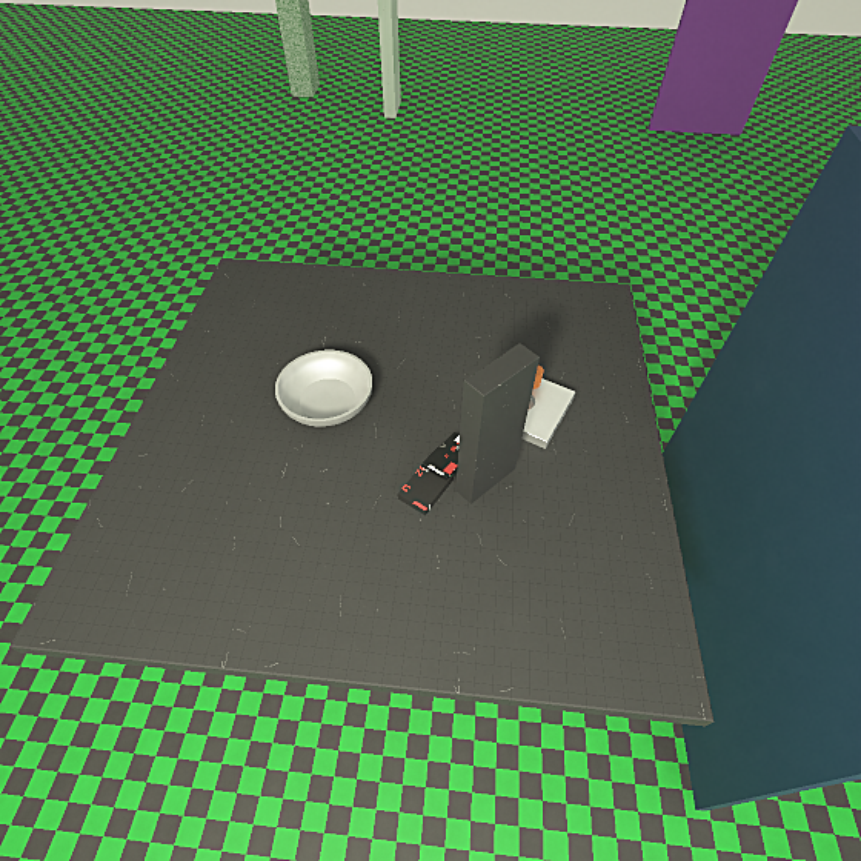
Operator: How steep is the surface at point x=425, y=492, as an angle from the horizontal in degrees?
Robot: ~1°.
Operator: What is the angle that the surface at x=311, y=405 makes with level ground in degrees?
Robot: ~1°.
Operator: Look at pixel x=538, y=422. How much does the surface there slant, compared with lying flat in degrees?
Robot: ~0°.
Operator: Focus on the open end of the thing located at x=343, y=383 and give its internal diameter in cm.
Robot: ~14cm.
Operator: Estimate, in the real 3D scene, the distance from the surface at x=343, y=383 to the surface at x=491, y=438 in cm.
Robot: ~33cm.
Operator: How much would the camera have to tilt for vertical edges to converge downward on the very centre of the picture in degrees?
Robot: ~38°.
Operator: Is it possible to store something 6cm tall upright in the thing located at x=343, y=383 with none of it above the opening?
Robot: No.
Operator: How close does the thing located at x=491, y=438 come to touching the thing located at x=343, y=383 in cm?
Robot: ~19cm.
